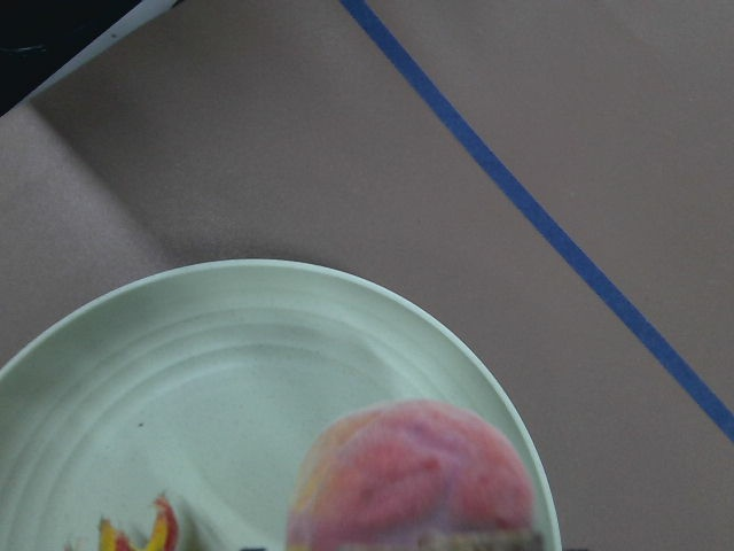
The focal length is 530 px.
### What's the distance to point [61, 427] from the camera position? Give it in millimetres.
200mm

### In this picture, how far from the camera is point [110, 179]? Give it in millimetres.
232mm

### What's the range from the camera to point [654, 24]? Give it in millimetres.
286mm

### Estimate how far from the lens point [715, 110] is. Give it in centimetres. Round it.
28cm

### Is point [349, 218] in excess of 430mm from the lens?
no

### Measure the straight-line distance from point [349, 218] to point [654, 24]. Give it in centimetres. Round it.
20cm

